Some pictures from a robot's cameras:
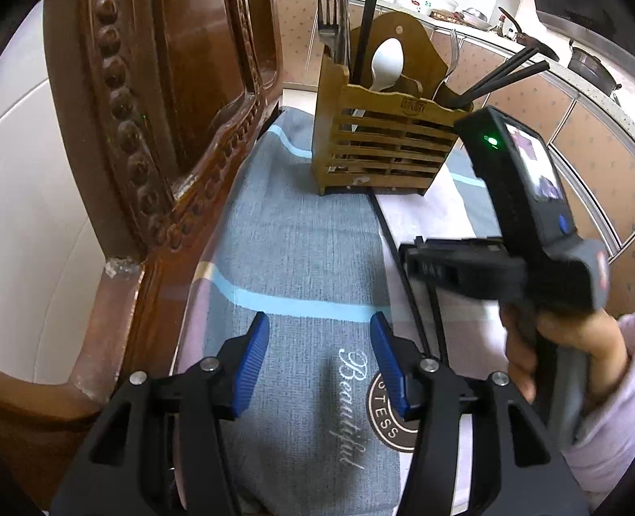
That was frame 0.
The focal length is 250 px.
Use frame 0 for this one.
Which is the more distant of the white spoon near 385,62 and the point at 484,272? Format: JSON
{"estimate": "white spoon near 385,62"}

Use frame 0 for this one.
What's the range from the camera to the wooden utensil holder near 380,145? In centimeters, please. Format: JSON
{"estimate_cm": 22.3}

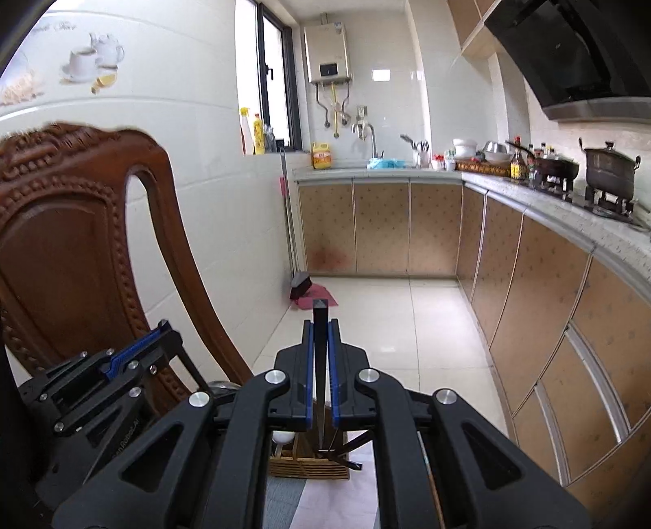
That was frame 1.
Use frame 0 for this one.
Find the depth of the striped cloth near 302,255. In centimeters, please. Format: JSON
{"estimate_cm": 21.9}

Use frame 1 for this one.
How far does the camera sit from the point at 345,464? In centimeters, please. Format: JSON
{"estimate_cm": 27.0}

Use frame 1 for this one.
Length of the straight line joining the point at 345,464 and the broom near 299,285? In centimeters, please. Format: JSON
{"estimate_cm": 132.4}

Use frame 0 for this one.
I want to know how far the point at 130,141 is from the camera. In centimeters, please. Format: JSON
{"estimate_cm": 7.2}

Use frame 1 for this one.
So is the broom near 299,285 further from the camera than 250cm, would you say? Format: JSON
{"estimate": false}

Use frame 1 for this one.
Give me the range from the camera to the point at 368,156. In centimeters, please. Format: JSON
{"estimate_cm": 200.2}

